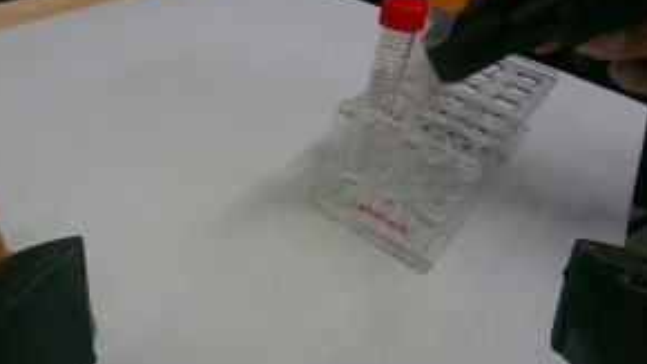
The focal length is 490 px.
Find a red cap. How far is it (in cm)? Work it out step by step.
Position in the image: (402, 16)
Edge pixels: (383, 9), (425, 16)
Apparent size = sqrt((425 - 383)**2 + (16 - 9)**2) = 43 px
True size ~ 1.9 cm
Distance from the camera = focal length * true size / apparent size = 490 * 1.9 / 43 = 21.7 cm
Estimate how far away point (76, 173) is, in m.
0.30
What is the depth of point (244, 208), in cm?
29.5
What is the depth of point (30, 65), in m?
0.38
